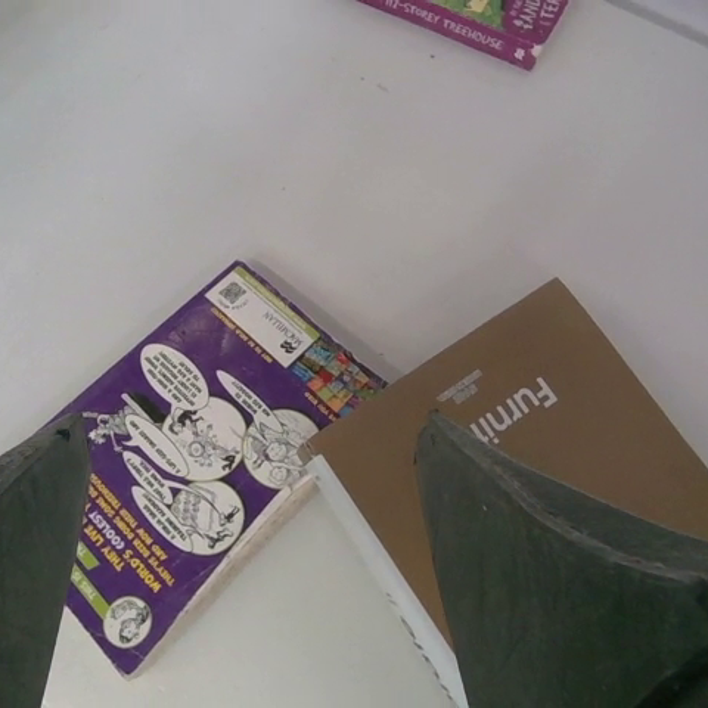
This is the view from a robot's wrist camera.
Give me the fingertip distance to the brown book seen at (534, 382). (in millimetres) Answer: About 201mm.
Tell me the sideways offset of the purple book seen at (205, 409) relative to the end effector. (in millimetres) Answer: Just about 28mm to the left.
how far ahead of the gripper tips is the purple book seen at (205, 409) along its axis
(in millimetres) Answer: Close to 114mm.
